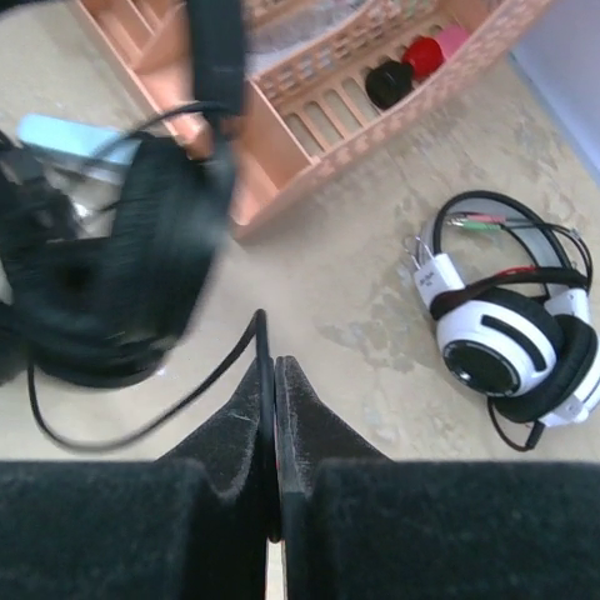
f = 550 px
1. If you subtract the horizontal image position of the slim all-black headphones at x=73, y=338 from that of the white-and-black headset, measured from the left edge, is the result positive?
[A] no
[B] yes
B
2. Could a small leftward step, from the camera's view, help line the gripper up with the white-and-black headset?
[A] no
[B] yes
A
3. Judging sizes from this photo as if everything were the same distance away, would you overestimate or underestimate the size of the white-and-black headset relative to the slim all-black headphones?
[A] overestimate
[B] underestimate
B
